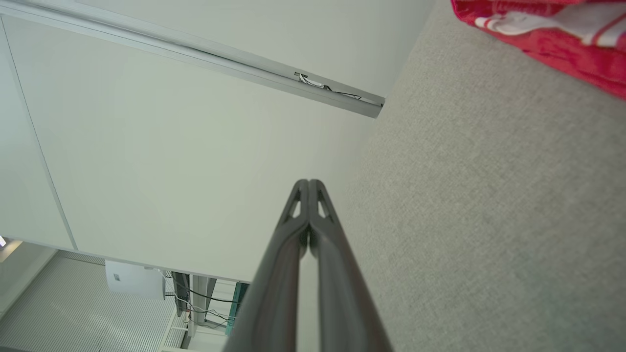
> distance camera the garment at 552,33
5.0 inches
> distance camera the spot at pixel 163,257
44.1 inches
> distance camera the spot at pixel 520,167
5.6 inches
